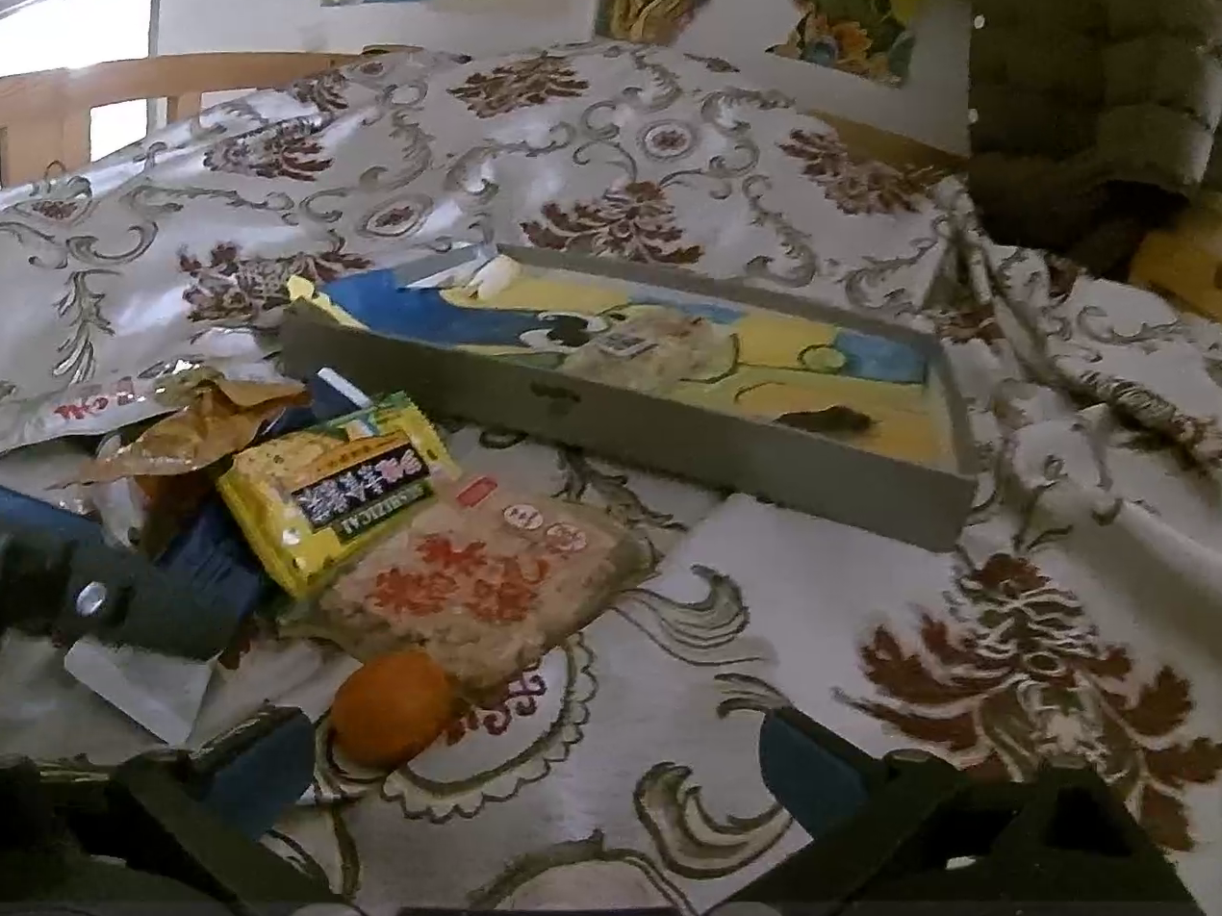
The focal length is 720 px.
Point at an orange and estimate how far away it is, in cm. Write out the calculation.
Pixel: (395, 706)
Edge pixels: (345, 755), (437, 663)
Size in pixels = sqrt((437 - 345)**2 + (755 - 663)**2) = 130 px
Physical size ~ 3.7 cm
Depth = focal length * physical size / size in pixels = 720 * 3.7 / 130 = 20.5 cm
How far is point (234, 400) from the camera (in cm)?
23.9
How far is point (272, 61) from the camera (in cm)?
80.9
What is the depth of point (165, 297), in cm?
38.7
